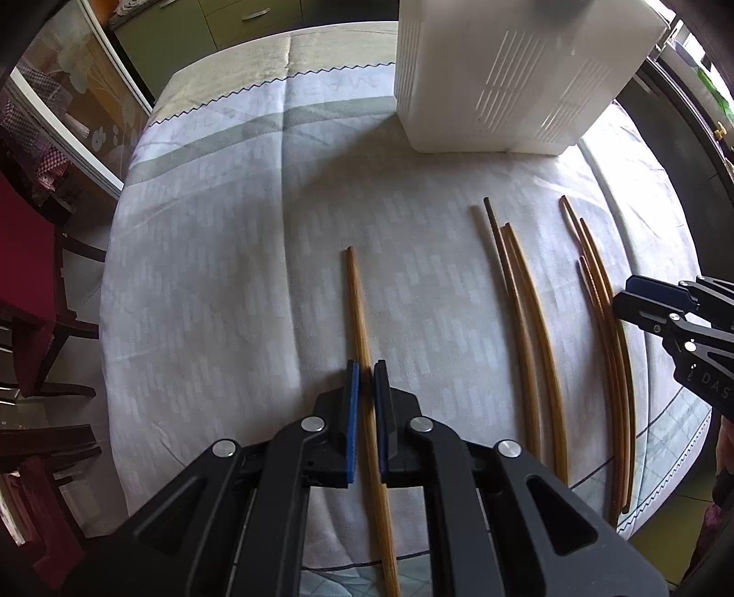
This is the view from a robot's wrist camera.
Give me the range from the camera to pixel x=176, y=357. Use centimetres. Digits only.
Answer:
12.8
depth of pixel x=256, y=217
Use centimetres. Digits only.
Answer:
14.5
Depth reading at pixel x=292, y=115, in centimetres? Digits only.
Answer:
16.2
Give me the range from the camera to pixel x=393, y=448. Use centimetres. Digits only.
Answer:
7.2
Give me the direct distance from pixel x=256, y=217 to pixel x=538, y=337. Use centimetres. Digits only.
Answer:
16.8
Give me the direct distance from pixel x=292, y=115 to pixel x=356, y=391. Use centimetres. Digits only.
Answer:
18.1
